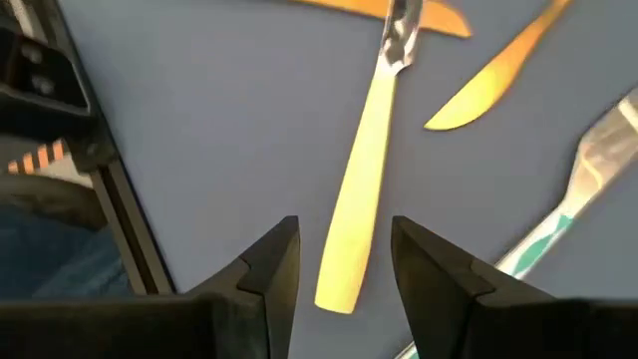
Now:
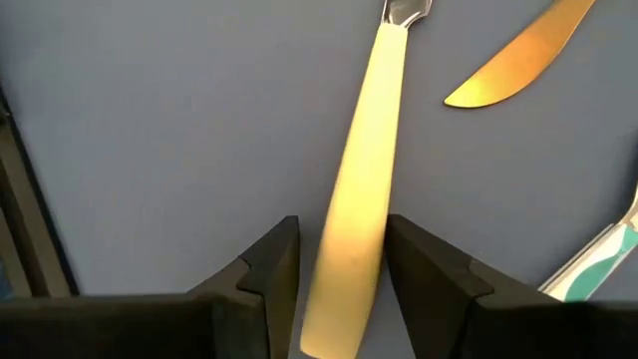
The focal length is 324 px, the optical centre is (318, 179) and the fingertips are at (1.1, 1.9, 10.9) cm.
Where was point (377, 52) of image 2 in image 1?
[372, 94]
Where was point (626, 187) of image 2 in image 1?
[562, 184]
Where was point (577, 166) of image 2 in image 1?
[525, 169]
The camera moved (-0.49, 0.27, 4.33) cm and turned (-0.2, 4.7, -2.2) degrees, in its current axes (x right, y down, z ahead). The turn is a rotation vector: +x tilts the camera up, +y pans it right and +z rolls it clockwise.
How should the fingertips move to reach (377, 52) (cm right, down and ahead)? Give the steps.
In image 1: (372, 94)
Lens distortion: small
With the camera's turn undone = (372, 94) rotated by (0.2, -4.7, 2.2) degrees = (348, 95)
Shift in y = 95 − 52 = 43 px
Pixels from centre = 95 − 179 = -84 px
Depth = (focal length × move down − pixels from centre × move ahead) ÷ shift = (324 × 0.27 − (-84) × 4.33) ÷ 43 = (87.48 − (-363.72)) ÷ 43 = 451.2 ÷ 43 = 10.5 cm
Right of the camera = (x − centre x) × depth ÷ focal length = (377 − 318) × 10.5 ÷ 324 = 1.9 cm
Down from the camera = (y − centre y) × depth ÷ focal length = (52 − 179) × 10.5 ÷ 324 = -4.1 cm
Offset = (right, down, depth) − fingertips = (1.9, -4.1, 10.5) − (1.1, 1.9, 10.9) = (0.8, -6.0, -0.4) cm
Between the fingers? no
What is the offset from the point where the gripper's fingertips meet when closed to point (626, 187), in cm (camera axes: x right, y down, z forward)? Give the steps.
In image 1: (562, 184)
Lens distortion: small
With the camera's turn undone = (562, 184) rotated by (0.2, -4.7, 2.2) degrees = (522, 191)
Shift in x = 522 − 626 = -104 px
Pixels from centre = 522 − 318 = 204 px
Depth = (focal length × move right − pixels from centre × move ahead) ÷ shift = (324 × (-0.49) − 204 × 4.33) ÷ (-104) = (-158.76 − 883.32) ÷ (-104) = -1042.08 ÷ (-104) = 10.0 cm
Right of the camera = (x − centre x) × depth ÷ focal length = (626 − 318) × 10.0 ÷ 324 = 9.5 cm
Down from the camera = (y − centre y) × depth ÷ focal length = (187 − 179) × 10.0 ÷ 324 = 0.2 cm
Offset = (right, down, depth) − fingertips = (9.5, 0.2, 10.0) − (1.1, 1.9, 10.9) = (8.4, -1.7, -0.9) cm
Between the fingers? no
